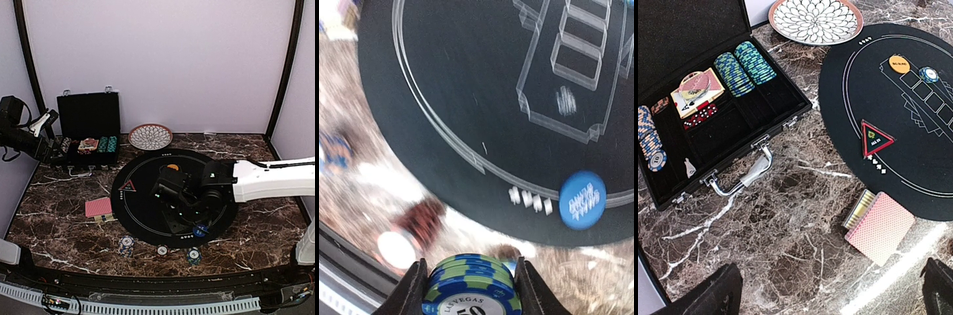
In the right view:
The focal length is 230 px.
How far apart are the jaw tips and the red triangle marker at (875, 138)? Approx. 30.8 cm.
Would the hand remain short of the red-backed cards at (880, 226) following a 35 cm forward move along its axis? No.
